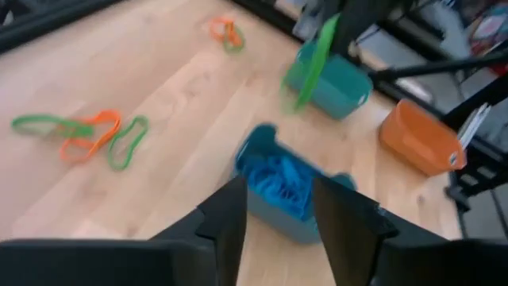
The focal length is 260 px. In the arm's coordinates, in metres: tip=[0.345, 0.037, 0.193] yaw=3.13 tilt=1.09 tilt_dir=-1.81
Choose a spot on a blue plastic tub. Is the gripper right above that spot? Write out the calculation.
Blue plastic tub: pixel (259, 145)
Going straight down, the gripper lands at: (187, 284)
Gap right in the picture ≈ 0.062 m
Gap up in the picture ≈ 0.169 m
Picture right, in the arm's axes = (cos(yaw), sin(yaw)) = (cos(3.13), sin(3.13)) = (-1.000, 0.012)
Picture up, in the arm's axes = (-sin(yaw), cos(yaw)) = (-0.012, -1.000)
Move = gap right × picture right + gap up × picture up = 0.062 × (-1.000, 0.012) + 0.169 × (-0.012, -1.000) = (-0.064, -0.168) m
Target = tip + move = (0.345, 0.037) + (-0.064, -0.168) = (0.281, -0.131) m
Length of the move = √((-0.064)² + (-0.168)²) = 0.180 m
Lined up (within 0.02 m)? 0.180 ≥ 0.02, so no
